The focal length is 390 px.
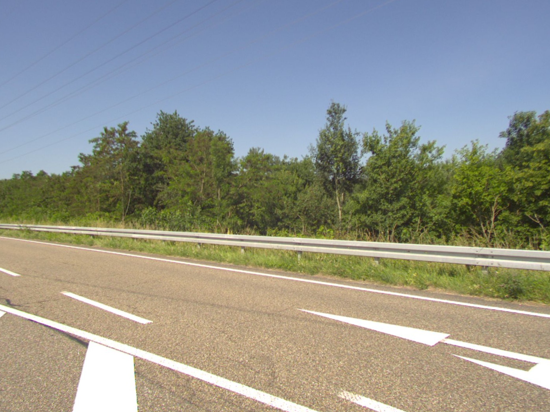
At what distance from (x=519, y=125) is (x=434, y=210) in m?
4.76

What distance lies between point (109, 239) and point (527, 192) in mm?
17395

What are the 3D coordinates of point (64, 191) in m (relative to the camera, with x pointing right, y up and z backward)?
(-26.42, 1.79, -47.21)

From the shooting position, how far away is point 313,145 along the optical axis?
15.8 m

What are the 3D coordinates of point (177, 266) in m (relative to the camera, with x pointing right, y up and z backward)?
(-2.62, -1.58, -10.30)

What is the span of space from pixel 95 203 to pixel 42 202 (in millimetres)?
11866

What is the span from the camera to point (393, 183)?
51.2ft

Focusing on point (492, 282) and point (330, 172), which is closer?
point (492, 282)

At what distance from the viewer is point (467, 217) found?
17.8 metres

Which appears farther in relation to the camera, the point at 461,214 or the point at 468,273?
the point at 461,214

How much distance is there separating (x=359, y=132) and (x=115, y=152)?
934 inches

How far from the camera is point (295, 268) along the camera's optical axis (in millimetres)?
9191

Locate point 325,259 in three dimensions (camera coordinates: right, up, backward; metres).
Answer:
(1.10, -1.17, -8.85)

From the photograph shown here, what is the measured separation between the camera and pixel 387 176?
613 inches

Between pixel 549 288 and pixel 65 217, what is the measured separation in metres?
38.0

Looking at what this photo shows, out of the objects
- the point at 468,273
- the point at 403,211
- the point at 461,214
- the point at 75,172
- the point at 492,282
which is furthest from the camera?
the point at 75,172

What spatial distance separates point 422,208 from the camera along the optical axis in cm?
1573

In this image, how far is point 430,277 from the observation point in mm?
7346

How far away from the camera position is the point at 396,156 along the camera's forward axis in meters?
15.8

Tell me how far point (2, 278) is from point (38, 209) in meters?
36.7

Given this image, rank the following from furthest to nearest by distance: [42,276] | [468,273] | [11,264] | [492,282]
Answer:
[11,264], [42,276], [468,273], [492,282]

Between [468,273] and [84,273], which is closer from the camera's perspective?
[468,273]

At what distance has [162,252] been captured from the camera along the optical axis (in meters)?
12.7
